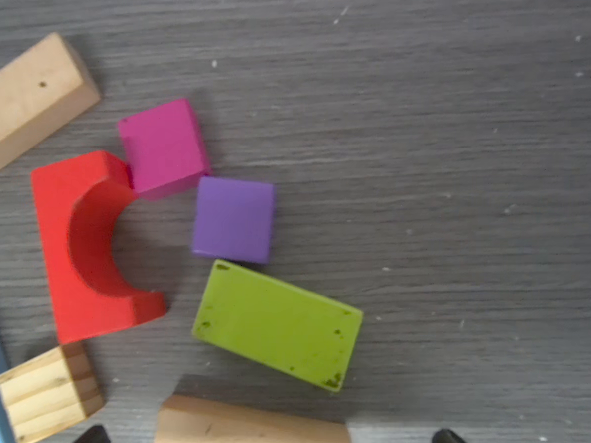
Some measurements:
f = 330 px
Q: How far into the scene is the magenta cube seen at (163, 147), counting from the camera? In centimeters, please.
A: 13.3
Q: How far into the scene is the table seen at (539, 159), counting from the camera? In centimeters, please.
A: 13.7
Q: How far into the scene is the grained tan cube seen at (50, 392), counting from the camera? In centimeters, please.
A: 13.3
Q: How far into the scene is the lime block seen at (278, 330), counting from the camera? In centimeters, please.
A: 12.7
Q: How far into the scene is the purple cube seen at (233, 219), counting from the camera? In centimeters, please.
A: 12.9
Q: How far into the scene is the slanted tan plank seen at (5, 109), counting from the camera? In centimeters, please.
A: 14.1
